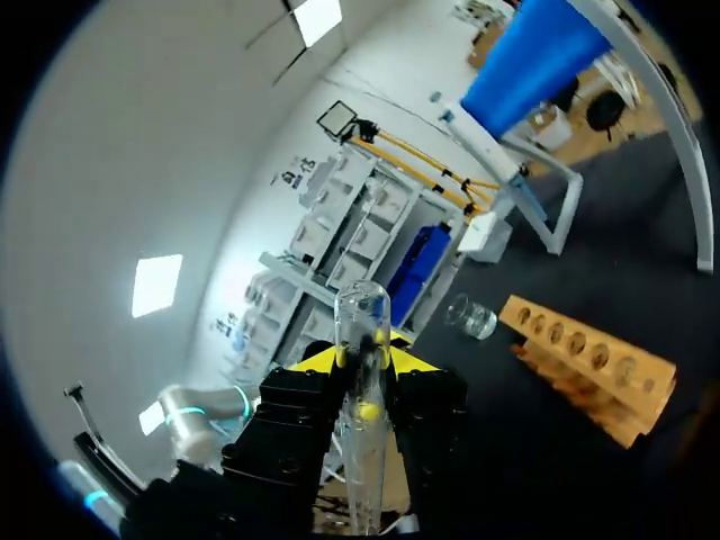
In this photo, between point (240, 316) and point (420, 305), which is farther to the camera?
point (240, 316)

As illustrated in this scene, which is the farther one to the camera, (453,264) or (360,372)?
(453,264)

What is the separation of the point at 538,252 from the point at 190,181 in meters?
2.285

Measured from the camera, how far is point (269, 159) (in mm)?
2349

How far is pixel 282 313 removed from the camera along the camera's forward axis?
76.62 inches

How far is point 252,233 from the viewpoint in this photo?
2.437 m

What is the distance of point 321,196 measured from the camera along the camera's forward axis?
1832 millimetres

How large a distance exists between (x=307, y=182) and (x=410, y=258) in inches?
51.37

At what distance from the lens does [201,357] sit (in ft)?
8.678

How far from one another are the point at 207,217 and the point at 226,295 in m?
0.989

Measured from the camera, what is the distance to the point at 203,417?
1.276ft

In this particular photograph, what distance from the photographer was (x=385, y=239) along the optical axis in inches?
69.74

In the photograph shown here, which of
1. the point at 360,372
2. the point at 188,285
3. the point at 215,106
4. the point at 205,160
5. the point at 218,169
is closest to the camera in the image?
the point at 360,372

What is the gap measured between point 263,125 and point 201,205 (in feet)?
3.412

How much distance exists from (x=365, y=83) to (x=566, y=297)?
115.10 inches

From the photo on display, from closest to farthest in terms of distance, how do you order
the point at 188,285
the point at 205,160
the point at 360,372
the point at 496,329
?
1. the point at 360,372
2. the point at 496,329
3. the point at 205,160
4. the point at 188,285

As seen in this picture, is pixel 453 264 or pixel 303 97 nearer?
pixel 453 264

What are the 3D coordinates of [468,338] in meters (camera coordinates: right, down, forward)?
(0.220, 0.159, 0.453)

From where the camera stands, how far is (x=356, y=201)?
2.114 m

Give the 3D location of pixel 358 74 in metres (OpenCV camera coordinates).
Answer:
(-0.080, -2.276, 2.211)

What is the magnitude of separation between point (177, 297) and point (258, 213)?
139.2 centimetres

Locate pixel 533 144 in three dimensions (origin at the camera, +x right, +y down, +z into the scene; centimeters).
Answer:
(191.5, -134.3, 193.5)

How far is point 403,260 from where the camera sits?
232.1cm
